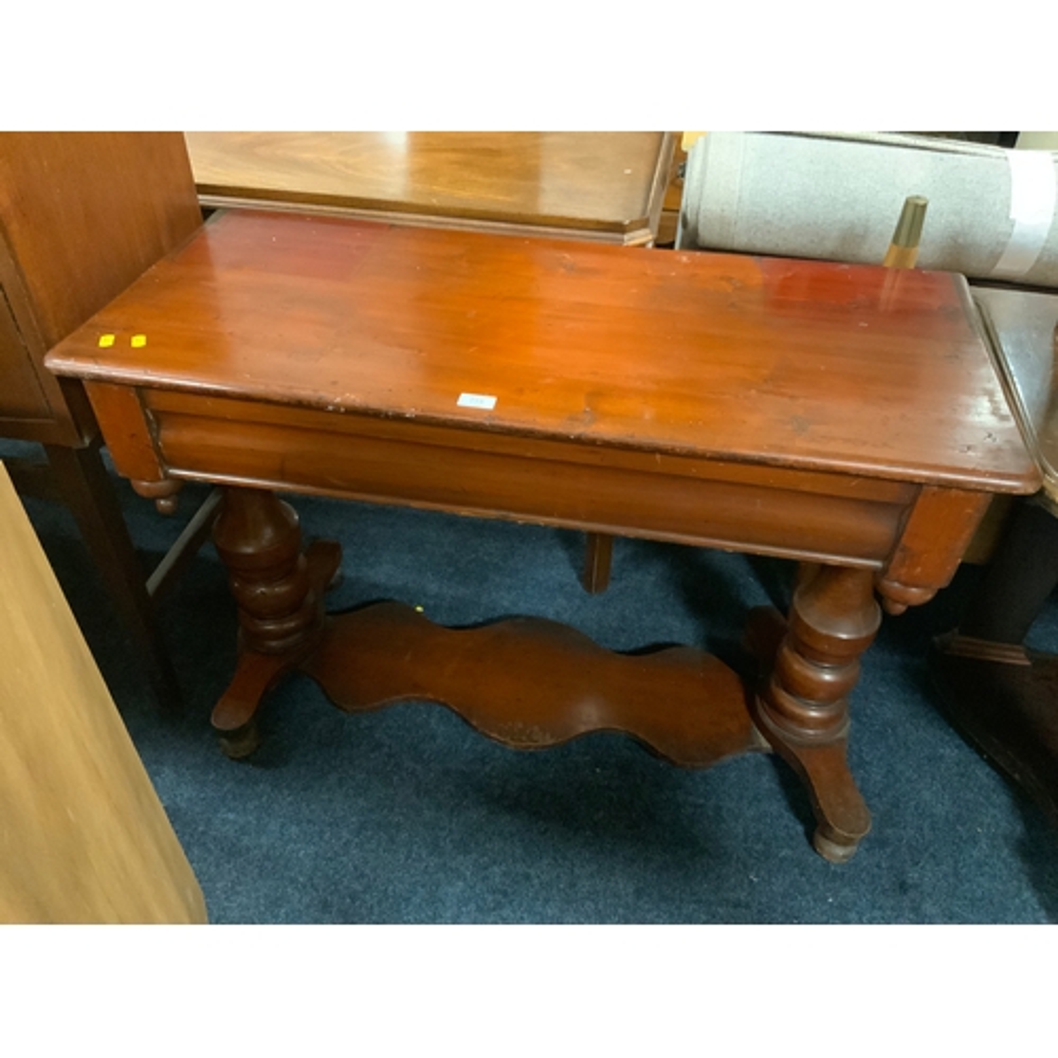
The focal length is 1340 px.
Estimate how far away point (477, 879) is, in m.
1.77
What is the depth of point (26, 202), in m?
1.46
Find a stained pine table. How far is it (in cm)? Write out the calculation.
Position in the image: (566, 441)
Endpoints: (49, 365), (1031, 491)
Apparent span = √((1031 - 49)² + (491 - 365)²) = 990 px
Physical span ≈ 111.4 cm
Distance = focal length × physical span / apparent span = 1340 × 111.4 / 990 = 150.8 cm
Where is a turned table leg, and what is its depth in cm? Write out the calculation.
Position in the image: (822, 697)
Endpoints: (822, 566), (822, 853)
Apparent span = 853 - 566 = 287 px
Physical span ≈ 38.1 cm
Distance = focal length × physical span / apparent span = 1340 × 38.1 / 287 = 177.9 cm
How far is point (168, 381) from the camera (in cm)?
143.7
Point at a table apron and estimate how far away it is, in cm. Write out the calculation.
Position in the image: (534, 483)
Endpoints: (115, 458), (902, 521)
Apparent span = √((902 - 115)² + (521 - 458)²) = 790 px
Physical span ≈ 86.5 cm
Distance = focal length × physical span / apparent span = 1340 × 86.5 / 790 = 146.7 cm
